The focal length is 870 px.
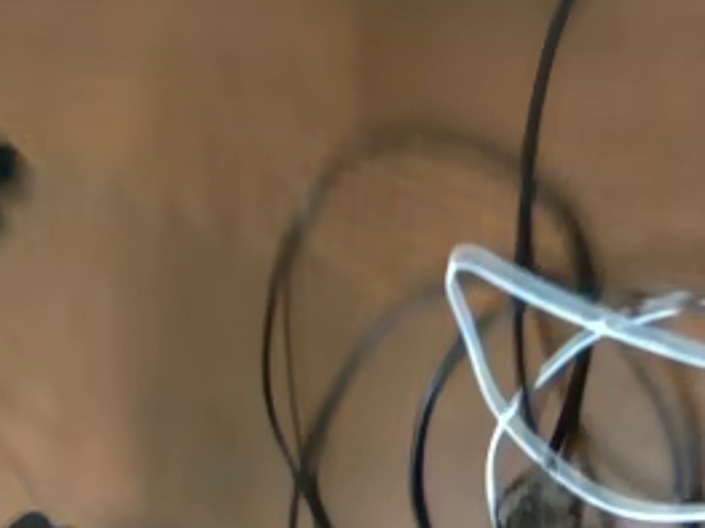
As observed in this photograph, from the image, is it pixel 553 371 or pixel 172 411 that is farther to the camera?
pixel 172 411

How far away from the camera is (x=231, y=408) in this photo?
0.511m

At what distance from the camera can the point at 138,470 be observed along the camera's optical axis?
563 mm

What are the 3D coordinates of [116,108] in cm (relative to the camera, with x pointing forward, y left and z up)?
(64.9, 18.1, 11.8)

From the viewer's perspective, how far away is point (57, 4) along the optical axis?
742 mm

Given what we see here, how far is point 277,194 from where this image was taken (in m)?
0.512

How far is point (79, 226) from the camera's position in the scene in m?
0.660

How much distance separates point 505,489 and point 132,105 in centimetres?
39.9

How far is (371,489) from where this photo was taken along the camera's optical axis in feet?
1.420

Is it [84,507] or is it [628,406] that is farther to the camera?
[84,507]

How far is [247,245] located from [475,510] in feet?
0.700

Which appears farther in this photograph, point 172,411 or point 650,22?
point 172,411

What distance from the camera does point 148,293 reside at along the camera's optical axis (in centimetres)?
58.3

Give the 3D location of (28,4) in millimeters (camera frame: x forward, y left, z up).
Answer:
(780, 302, 242)

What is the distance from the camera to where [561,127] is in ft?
1.296

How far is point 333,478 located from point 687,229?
21.1 cm

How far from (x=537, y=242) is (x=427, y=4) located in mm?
147

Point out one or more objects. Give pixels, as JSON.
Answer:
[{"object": "white cable", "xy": [671, 309]}]
